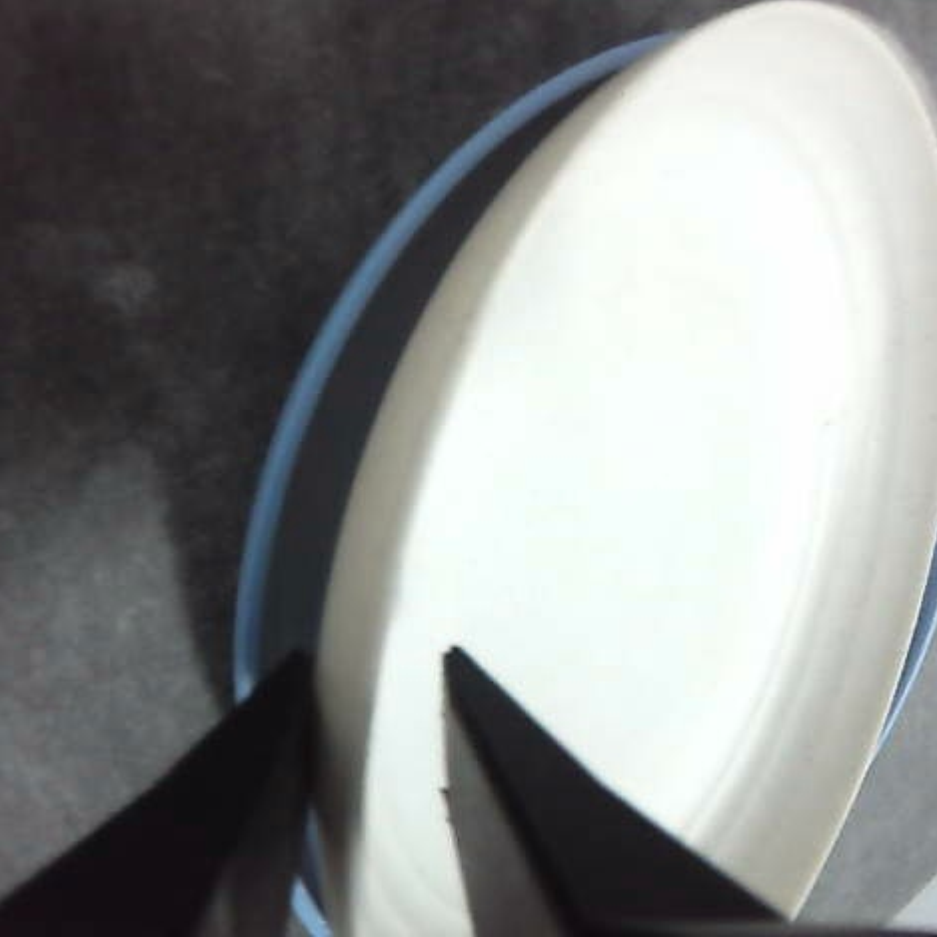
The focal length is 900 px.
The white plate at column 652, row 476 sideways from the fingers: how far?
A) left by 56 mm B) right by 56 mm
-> B
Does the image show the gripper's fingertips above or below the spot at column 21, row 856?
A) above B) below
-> A
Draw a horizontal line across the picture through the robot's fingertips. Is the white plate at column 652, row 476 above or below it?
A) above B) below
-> A
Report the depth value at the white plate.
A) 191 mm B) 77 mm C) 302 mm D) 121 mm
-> A
